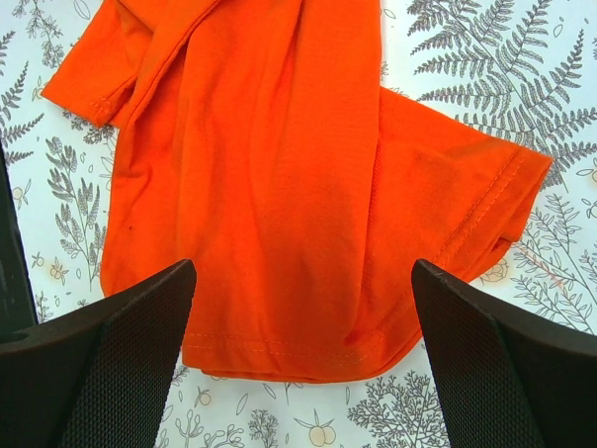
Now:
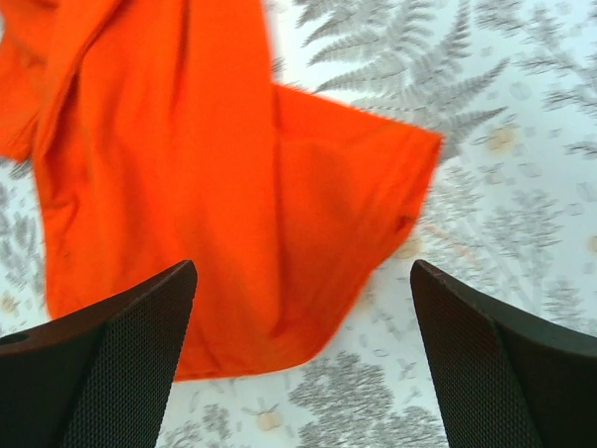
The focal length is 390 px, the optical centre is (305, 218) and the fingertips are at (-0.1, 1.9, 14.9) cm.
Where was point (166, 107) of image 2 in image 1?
[269, 91]
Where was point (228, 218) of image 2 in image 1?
[316, 212]
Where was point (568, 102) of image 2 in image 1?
out of view
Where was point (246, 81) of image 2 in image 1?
[356, 78]
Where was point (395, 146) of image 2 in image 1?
[501, 163]
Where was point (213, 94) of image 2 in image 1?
[320, 85]
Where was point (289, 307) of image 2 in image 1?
[363, 315]
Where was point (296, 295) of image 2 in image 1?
[372, 304]
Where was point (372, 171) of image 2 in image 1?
[474, 185]
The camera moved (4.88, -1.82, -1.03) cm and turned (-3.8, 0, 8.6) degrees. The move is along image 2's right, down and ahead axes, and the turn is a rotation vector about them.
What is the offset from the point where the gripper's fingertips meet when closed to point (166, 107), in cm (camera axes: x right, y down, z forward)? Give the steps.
In image 1: (269, 91)
Lens distortion: small
Without the rotation = (269, 91) rotated by (3.8, 0, -8.6) degrees = (247, 69)
Parallax in x = 247 - 166 = 81 px
Pixels from centre = 247 - 305 = -58 px
Depth = (focal length * move right - pixels from centre * move ahead) / parallax = (390 * 4.88 - (-58) * (-1.03)) / 81 = (1903.2 - 59.74) / 81 = 1843.46 / 81 = 22.8 cm
Right of the camera ~ -8.2 cm
Down from the camera ~ -6.6 cm
From the fingertips = (right, down, depth) - fingertips = (-8.2, -6.6, 22.8) - (-0.1, 1.9, 14.9) = (-8.1, -8.5, 7.9) cm
Would the fingertips close on that exact spot? no
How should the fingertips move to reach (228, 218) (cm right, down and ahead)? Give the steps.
In image 1: (316, 212)
Lens distortion: small
Without the rotation = (316, 212) rotated by (3.8, 0, -8.6) degrees = (313, 185)
Parallax in x = 313 - 228 = 85 px
Pixels from centre = 313 - 305 = 8 px
Depth = (focal length * move right - pixels from centre * move ahead) / parallax = (390 * 4.88 - 8 * (-1.03)) / 85 = (1903.2 - (-8.24)) / 85 = 1911.44 / 85 = 22.5 cm
Right of the camera = (x - centre x) * depth / focal length = (228 - 305) * 22.5 / 390 = -4.4 cm
Down from the camera = (y - centre y) * depth / focal length = (218 - 218) * 22.5 / 390 = 0.0 cm
From the fingertips = (right, down, depth) - fingertips = (-4.4, 0.0, 22.5) - (-0.1, 1.9, 14.9) = (-4.3, -1.9, 7.6) cm
Would the fingertips close on that exact spot? no
